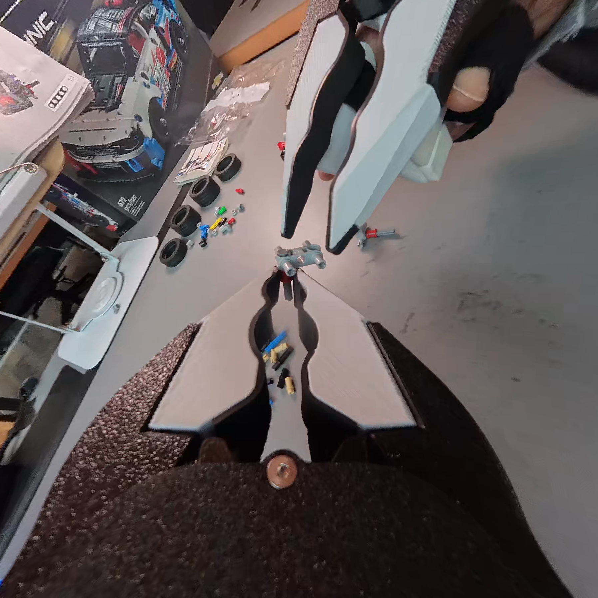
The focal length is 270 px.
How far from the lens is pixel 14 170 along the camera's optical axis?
0.307m

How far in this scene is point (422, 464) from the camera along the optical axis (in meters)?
0.057

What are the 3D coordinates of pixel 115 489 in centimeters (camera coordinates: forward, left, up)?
(5.1, 3.6, -3.7)

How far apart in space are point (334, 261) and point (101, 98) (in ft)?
1.642

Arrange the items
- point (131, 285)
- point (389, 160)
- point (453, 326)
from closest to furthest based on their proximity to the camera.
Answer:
point (389, 160) → point (453, 326) → point (131, 285)

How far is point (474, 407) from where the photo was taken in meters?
0.150

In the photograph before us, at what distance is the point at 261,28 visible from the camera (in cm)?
53.1

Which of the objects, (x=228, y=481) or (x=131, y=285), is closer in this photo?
(x=228, y=481)

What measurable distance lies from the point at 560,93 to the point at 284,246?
0.800 ft

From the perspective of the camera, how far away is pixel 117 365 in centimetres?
34.4

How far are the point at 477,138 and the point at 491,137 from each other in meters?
0.010

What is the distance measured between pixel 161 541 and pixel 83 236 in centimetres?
51.0

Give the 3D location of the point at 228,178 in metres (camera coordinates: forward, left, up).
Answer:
(0.405, 0.108, 0.182)

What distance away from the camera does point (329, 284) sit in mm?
234

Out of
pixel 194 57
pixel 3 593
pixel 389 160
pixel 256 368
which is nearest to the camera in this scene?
pixel 3 593

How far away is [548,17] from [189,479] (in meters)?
0.226

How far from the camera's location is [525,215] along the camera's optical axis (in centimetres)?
18.0

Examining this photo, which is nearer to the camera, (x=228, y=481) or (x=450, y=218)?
(x=228, y=481)

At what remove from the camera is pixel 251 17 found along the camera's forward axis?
0.606 metres

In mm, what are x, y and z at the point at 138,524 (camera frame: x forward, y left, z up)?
(44, 27, -38)

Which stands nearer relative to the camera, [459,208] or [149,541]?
[149,541]

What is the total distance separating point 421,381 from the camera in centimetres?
7.6
